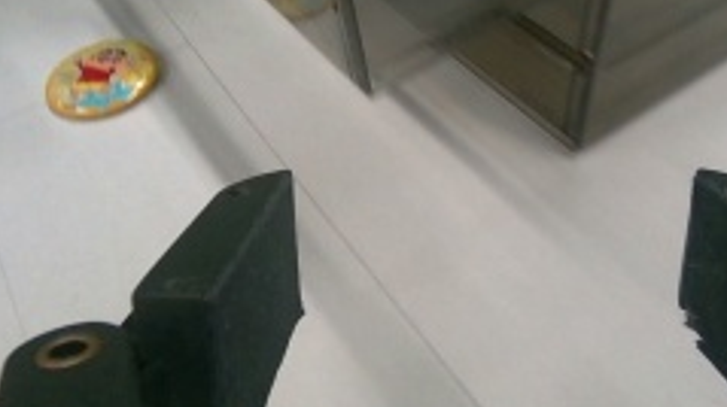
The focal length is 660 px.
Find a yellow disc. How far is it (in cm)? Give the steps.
Location: (101, 80)
Endpoints: (46, 98), (156, 61)
Apparent size = sqrt((156 - 46)^2 + (98 - 61)^2) = 116 px
Actual size ≈ 4.3 cm
Distance from the camera = focal length * actual size / apparent size = 660 * 4.3 / 116 = 24.5 cm
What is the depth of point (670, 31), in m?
0.21
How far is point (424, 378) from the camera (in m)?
0.17
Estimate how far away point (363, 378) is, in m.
0.17
